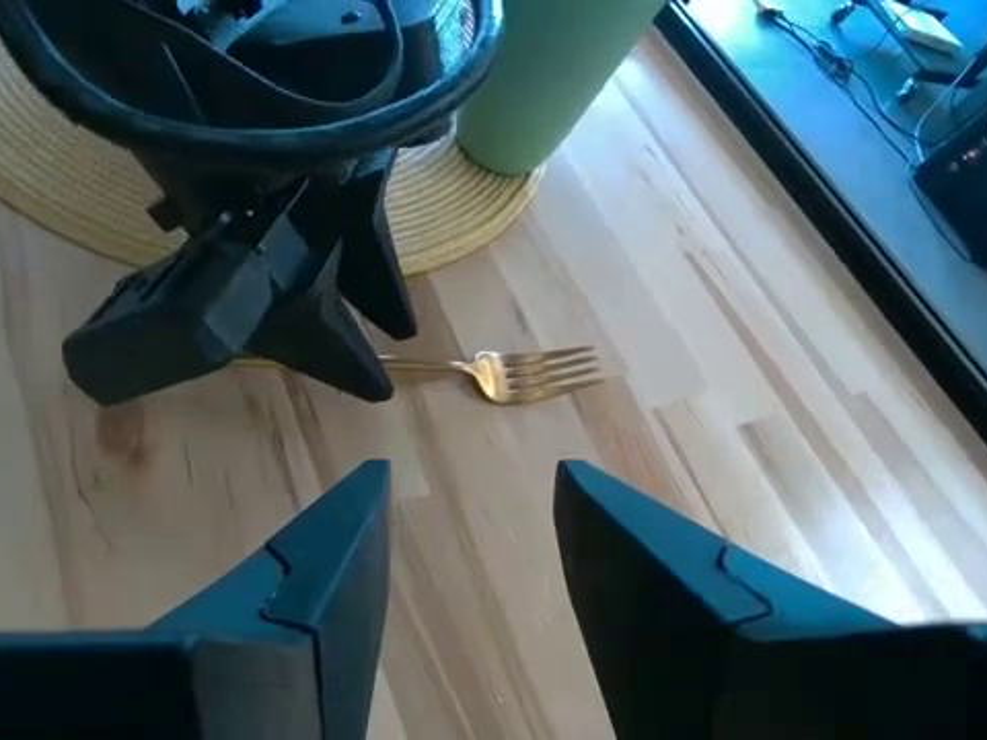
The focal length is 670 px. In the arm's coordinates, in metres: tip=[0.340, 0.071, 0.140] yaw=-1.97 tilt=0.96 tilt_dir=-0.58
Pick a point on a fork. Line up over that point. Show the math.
Fork: at (519, 379)
Going straight down, the gripper lands at: (339, 656)
Error right in the image ≈ 0.078 m
Error up in the image ≈ 0.127 m
Image right, in the arm's axes = (cos(yaw), sin(yaw)) = (cos(-1.97), sin(-1.97)) = (-0.389, -0.921)
Image up, in the arm's axes = (-sin(yaw), cos(yaw)) = (0.921, -0.389)
Move = error right × image right + error up × image up = 0.078 × (-0.389, -0.921) + 0.127 × (0.921, -0.389) = (0.087, -0.121) m
New position = tip + move = (0.340, 0.071) + (0.087, -0.121) = (0.427, -0.050) m
Length of the move = √(0.087² + (-0.121)²) = 0.149 m
Already lined up (within 0.02 m)? 0.149 ≥ 0.02, so no
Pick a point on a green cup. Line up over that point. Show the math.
Green cup: at (568, 38)
Going straight down, the gripper lands at: (339, 656)
Error right in the image ≈ 0.073 m
Error up in the image ≈ 0.251 m
Image right, in the arm's axes = (cos(yaw), sin(yaw)) = (cos(-1.97), sin(-1.97)) = (-0.389, -0.921)
Image up, in the arm's axes = (-sin(yaw), cos(yaw)) = (0.921, -0.389)
Move = error right × image right + error up × image up = 0.073 × (-0.389, -0.921) + 0.251 × (0.921, -0.389) = (0.203, -0.165) m
New position = tip + move = (0.340, 0.071) + (0.203, -0.165) = (0.543, -0.094) m
Length of the move = √(0.203² + (-0.165)²) = 0.262 m
Already lined up (within 0.02 m)? 0.262 ≥ 0.02, so no
